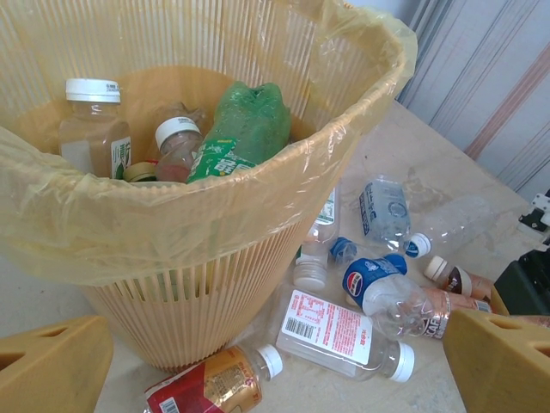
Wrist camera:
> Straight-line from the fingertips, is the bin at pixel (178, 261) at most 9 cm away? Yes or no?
yes
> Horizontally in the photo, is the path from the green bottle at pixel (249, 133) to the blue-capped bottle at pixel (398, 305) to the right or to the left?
right
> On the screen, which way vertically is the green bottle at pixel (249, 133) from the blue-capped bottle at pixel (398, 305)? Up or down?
up
